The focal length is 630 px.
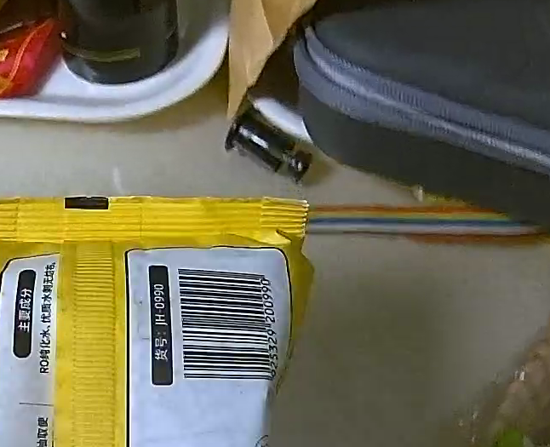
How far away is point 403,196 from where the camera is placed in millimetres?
296

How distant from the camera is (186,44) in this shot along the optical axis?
0.33 m

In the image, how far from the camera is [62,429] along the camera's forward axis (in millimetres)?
101

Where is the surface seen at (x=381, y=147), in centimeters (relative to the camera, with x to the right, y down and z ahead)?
(4.3, -3.0, 25.2)

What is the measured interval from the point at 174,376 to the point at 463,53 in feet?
0.61

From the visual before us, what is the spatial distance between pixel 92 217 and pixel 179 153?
17.6 centimetres

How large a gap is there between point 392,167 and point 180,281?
0.16 metres

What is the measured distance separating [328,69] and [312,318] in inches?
3.96

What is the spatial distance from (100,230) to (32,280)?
2.0 centimetres

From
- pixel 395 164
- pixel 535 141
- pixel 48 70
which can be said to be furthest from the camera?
pixel 48 70

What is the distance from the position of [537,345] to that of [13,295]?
0.21m

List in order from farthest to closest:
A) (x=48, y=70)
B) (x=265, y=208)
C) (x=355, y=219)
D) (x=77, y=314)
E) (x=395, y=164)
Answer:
(x=48, y=70)
(x=355, y=219)
(x=395, y=164)
(x=265, y=208)
(x=77, y=314)

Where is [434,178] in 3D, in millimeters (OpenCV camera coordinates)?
(66, -19, 256)

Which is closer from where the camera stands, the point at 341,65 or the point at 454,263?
the point at 341,65

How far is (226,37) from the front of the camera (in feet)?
1.05

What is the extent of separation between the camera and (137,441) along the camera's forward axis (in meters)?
0.10

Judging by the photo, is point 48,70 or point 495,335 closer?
point 495,335

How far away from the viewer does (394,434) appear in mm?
242

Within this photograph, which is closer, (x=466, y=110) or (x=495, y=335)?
(x=466, y=110)

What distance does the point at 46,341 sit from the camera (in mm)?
107

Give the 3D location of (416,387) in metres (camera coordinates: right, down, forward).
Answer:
(0.060, 0.064, 0.252)

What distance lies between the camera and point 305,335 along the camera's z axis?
0.26 m

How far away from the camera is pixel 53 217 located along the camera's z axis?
0.13m
